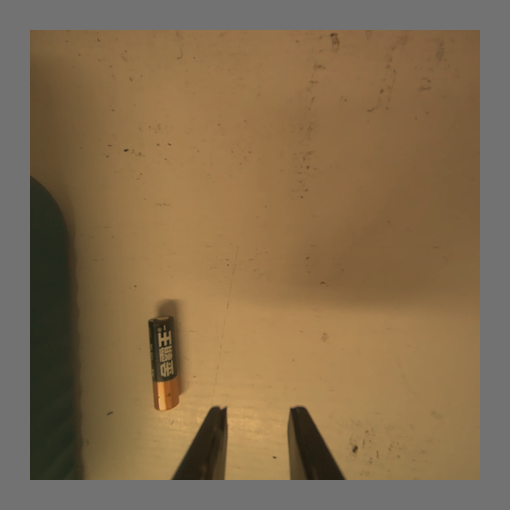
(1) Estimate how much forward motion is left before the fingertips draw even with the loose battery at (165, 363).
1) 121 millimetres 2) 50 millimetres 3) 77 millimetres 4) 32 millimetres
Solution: 2
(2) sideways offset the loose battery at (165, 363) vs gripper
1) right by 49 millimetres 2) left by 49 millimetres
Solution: 2
